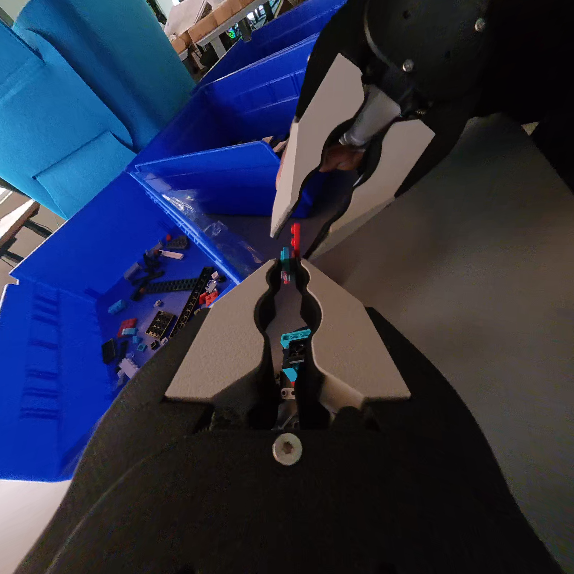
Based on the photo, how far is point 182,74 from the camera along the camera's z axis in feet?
1.782

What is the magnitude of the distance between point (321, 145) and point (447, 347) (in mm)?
152

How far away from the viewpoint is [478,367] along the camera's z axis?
5.93 inches

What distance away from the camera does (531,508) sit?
0.378 ft

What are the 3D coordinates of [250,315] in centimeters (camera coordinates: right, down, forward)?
(-1.4, 1.1, 9.1)

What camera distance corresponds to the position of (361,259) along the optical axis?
0.227 meters

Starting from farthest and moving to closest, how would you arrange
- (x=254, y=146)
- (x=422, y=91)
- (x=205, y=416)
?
(x=254, y=146) > (x=422, y=91) > (x=205, y=416)

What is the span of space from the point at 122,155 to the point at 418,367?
508 millimetres

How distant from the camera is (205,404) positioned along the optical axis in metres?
0.063

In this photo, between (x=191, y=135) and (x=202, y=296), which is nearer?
(x=202, y=296)

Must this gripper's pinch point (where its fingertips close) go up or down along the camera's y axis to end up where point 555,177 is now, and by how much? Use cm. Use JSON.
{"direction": "up", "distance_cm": 7.0}

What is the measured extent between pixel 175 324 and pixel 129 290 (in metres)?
0.154

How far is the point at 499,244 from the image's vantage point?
0.601 feet

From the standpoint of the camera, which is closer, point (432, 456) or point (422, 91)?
point (432, 456)

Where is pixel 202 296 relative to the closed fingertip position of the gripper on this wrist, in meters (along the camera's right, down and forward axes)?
(-0.098, 0.027, 0.125)

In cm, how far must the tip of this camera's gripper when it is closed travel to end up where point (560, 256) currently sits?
18.5

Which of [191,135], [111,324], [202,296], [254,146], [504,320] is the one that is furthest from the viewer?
[191,135]

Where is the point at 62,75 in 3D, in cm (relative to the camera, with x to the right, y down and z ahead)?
(-29.4, -27.6, 31.5)

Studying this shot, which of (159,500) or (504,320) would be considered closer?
(159,500)

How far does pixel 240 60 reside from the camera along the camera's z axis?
52.2cm

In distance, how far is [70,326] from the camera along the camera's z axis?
312 millimetres

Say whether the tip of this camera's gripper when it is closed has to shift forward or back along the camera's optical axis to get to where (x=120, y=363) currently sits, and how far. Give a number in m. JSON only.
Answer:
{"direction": "forward", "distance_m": 0.123}

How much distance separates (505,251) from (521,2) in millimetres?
171

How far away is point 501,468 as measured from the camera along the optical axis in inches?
4.94

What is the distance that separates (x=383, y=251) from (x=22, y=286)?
443 mm

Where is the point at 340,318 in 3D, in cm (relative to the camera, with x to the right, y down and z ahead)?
(2.0, 1.2, 8.9)

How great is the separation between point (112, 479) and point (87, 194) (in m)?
0.553
